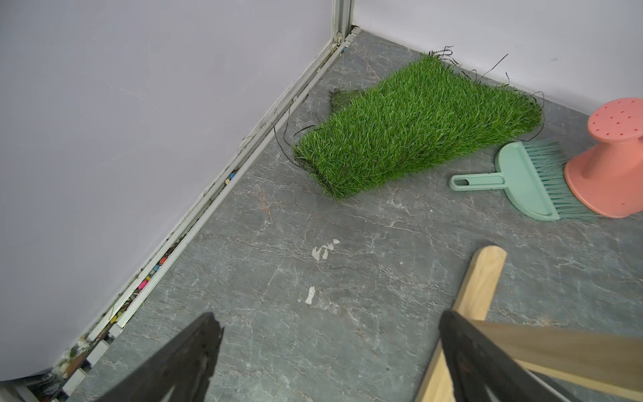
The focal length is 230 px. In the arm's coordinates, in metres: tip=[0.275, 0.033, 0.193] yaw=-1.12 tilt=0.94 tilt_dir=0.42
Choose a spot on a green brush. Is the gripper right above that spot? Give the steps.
Green brush: at (530, 163)
Where the gripper would land: (318, 322)
Gap right in the image ≈ 0.315 m
Gap up in the image ≈ 0.195 m
Image right, in the arm's axes = (cos(yaw), sin(yaw)) = (cos(-1.12), sin(-1.12)) = (0.436, -0.900)
Image up, in the arm's axes = (-sin(yaw), cos(yaw)) = (0.900, 0.436)
Move = gap right * image right + gap up * image up = 0.315 * (0.436, -0.900) + 0.195 * (0.900, 0.436) = (0.313, -0.198) m
Goal = tip + move = (0.275, 0.033) + (0.313, -0.198) = (0.588, -0.165) m
Length of the move = sqrt(0.313^2 + (-0.198)^2) = 0.370 m
Lined up (within 0.02 m)? 0.370 >= 0.02, so no
